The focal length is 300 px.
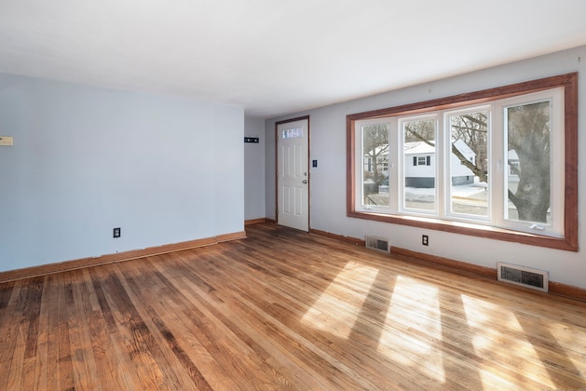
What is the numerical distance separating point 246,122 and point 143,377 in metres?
5.29

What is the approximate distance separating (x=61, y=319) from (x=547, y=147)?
15.5 feet

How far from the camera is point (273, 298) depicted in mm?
2829

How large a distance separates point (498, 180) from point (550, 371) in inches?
83.4

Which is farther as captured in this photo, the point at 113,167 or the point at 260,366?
the point at 113,167

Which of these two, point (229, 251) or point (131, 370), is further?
point (229, 251)

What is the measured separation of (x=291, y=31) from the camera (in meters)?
2.32

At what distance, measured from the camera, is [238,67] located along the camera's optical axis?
3.13 metres

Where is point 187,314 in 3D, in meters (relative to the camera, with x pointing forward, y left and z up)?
(2.53, 0.89, -1.01)

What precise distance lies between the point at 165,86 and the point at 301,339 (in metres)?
3.43

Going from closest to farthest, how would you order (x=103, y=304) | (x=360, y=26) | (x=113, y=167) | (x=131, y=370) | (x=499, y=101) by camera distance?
(x=131, y=370)
(x=360, y=26)
(x=103, y=304)
(x=499, y=101)
(x=113, y=167)

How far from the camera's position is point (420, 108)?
3.88 meters

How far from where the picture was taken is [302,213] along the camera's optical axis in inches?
229

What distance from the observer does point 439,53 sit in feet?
9.25

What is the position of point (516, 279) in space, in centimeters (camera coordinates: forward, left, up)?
(312, -232, -88)

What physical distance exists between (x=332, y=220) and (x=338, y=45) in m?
3.14

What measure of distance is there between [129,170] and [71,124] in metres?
0.84

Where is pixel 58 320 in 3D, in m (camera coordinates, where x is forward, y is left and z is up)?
(2.44, 1.92, -1.03)

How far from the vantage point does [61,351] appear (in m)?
2.01

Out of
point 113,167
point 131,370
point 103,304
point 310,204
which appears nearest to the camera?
point 131,370

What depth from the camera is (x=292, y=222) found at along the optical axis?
6.08 metres

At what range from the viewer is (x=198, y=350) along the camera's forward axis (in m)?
2.01

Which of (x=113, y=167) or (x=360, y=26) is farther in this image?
(x=113, y=167)
